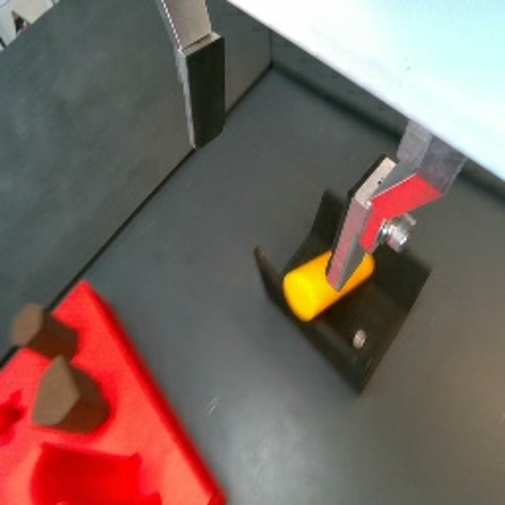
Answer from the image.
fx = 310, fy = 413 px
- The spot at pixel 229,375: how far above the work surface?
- About 0.0 cm
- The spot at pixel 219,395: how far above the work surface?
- About 0.0 cm
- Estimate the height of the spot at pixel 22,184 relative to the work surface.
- About 8.7 cm
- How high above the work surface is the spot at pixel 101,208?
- About 3.0 cm
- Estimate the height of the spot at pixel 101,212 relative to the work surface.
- About 2.7 cm
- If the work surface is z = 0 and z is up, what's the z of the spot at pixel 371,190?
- About 22.1 cm
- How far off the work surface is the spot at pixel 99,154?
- About 6.2 cm
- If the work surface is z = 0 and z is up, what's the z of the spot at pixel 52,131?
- About 10.0 cm
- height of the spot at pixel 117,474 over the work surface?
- About 8.5 cm
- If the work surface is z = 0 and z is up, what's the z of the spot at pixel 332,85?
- About 1.6 cm
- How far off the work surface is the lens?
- About 31.1 cm
